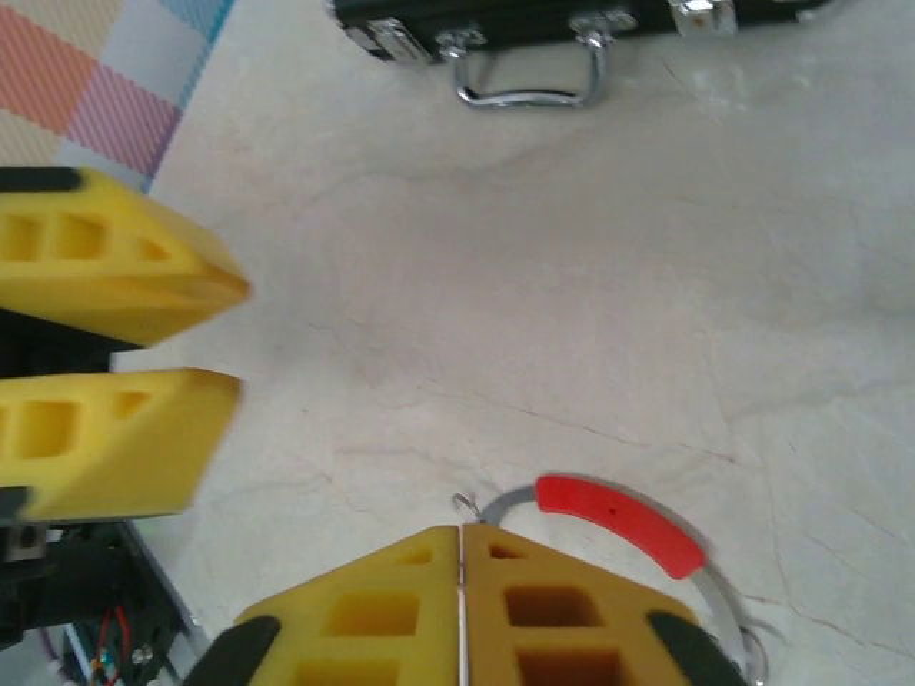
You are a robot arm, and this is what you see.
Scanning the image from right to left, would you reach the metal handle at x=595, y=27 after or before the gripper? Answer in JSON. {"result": "before"}
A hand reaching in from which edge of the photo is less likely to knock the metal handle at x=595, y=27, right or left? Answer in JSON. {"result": "left"}
